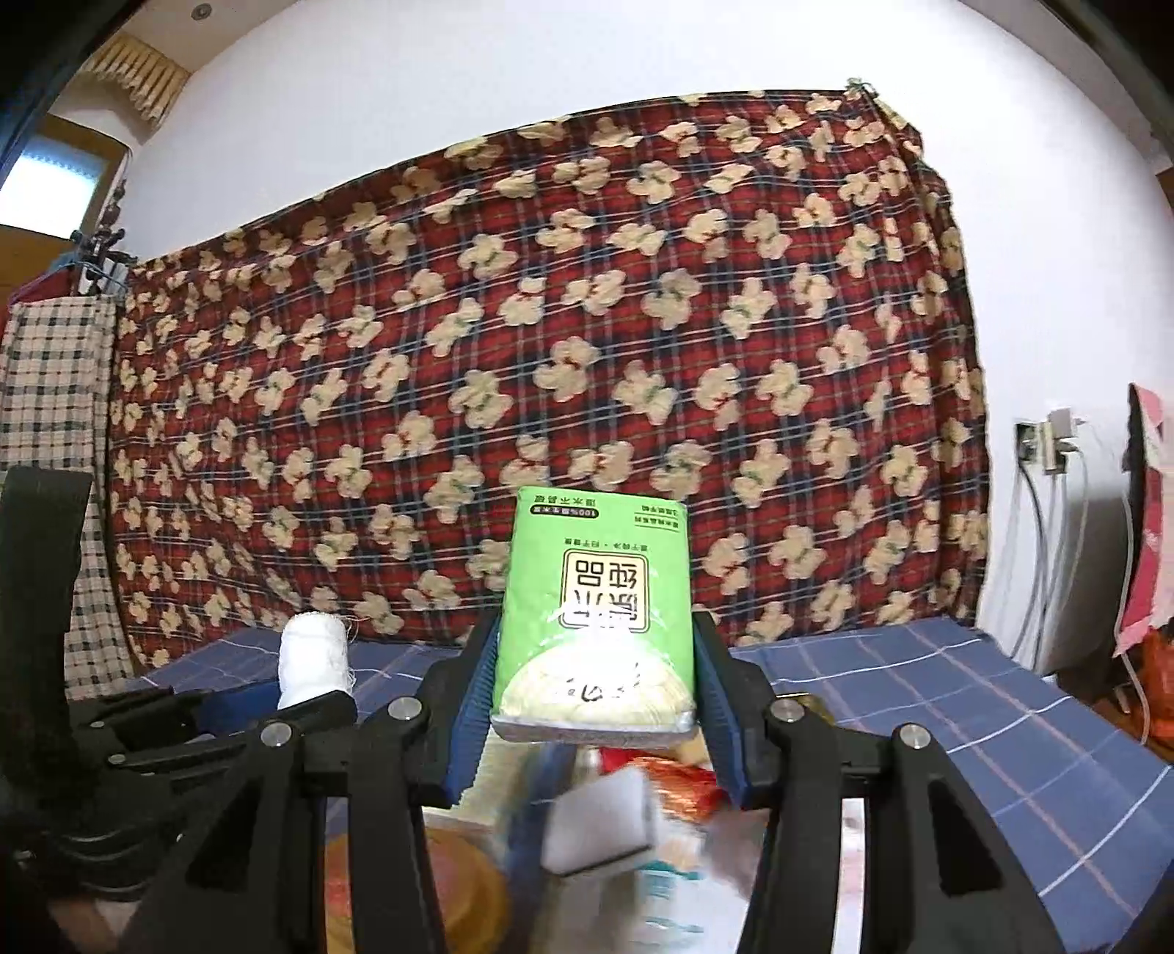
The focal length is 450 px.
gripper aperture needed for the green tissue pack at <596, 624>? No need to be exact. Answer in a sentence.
The true width of the green tissue pack at <596, 624> is 2 in.
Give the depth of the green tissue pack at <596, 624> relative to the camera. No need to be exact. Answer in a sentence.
Along the camera's viewing axis, the green tissue pack at <596, 624> is 4 in out.
